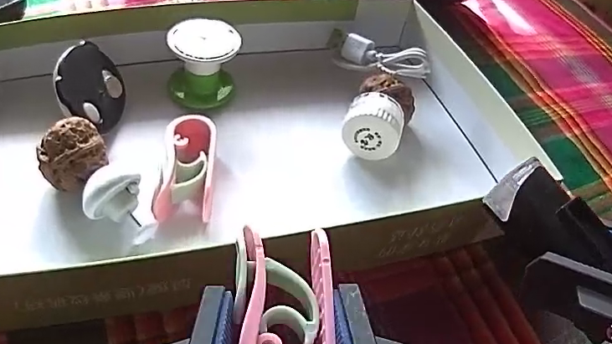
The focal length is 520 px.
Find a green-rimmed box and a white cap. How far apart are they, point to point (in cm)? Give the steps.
Green-rimmed box: at (20, 256), depth ~ 17.8 cm
White cap: at (373, 124), depth ~ 22.6 cm
Offset across the image ~ 15.1 cm
Depth offset = 22.6 - 17.8 = 4.8 cm
Total distance = sqrt(offset across the image**2 + depth offset**2) = sqrt(15.1**2 + 4.8**2) = 15.8 cm
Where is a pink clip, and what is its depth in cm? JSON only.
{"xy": [318, 316], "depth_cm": 12.6}
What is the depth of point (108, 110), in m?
0.226
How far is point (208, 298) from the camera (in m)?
0.112
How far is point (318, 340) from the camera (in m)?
0.125
